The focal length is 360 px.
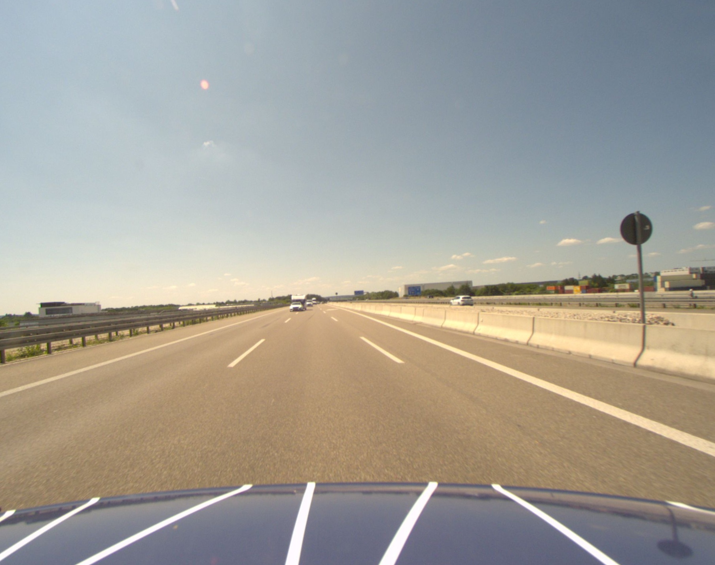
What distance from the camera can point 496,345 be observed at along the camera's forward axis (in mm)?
12284

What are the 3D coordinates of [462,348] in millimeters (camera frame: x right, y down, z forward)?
(3147, 2069, 11562)

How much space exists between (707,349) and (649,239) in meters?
3.61

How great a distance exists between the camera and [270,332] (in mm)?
18769

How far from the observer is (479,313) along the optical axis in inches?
645

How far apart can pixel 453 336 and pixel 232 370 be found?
935 centimetres

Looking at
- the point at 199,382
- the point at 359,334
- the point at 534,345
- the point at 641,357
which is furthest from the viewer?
the point at 359,334

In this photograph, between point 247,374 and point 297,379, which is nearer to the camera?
point 297,379

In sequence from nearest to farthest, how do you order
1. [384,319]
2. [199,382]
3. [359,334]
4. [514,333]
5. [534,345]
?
[199,382]
[534,345]
[514,333]
[359,334]
[384,319]

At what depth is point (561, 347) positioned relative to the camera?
9881 mm

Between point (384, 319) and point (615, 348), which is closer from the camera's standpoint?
point (615, 348)

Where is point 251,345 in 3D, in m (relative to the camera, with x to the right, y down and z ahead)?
(-4.08, 2.38, 13.11)

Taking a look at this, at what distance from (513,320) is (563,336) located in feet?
7.77

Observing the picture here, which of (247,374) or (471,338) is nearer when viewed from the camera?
(247,374)

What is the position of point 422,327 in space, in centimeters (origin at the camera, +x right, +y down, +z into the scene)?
(322, 239, 1928)

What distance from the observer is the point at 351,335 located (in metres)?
16.1

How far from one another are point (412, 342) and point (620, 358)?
6229 mm

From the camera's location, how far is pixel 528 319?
41.4 feet

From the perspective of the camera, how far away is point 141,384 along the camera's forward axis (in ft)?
23.1

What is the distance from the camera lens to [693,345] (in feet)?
22.3

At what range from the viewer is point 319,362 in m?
9.44

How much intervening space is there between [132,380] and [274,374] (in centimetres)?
327

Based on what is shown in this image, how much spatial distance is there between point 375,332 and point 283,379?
9.97 meters
